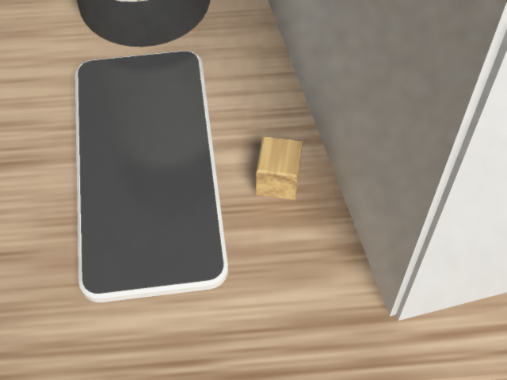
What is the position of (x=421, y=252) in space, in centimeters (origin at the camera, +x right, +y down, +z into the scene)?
(7.3, 2.7, 34.6)

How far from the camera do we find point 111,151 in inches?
17.80

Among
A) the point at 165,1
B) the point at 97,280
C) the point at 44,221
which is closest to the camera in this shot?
the point at 97,280

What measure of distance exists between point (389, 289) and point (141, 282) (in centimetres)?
12.7

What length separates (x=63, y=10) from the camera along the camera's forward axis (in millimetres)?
521

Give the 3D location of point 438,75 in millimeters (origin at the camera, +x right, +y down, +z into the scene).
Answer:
(64, -40, 275)

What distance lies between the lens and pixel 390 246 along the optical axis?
1.240ft

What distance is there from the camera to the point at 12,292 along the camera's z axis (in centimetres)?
41.6

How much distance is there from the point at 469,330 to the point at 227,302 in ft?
0.408

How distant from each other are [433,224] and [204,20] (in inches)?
9.92

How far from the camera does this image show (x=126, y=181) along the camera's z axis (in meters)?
0.442

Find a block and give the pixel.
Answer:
(279, 167)

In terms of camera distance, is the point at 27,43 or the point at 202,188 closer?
the point at 202,188

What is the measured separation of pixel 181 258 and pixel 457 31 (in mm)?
212

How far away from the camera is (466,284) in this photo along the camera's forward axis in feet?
1.275

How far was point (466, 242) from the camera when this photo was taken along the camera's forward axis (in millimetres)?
344

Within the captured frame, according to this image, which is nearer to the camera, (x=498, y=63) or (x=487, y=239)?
(x=498, y=63)

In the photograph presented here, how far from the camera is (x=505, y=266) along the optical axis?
1.253 ft
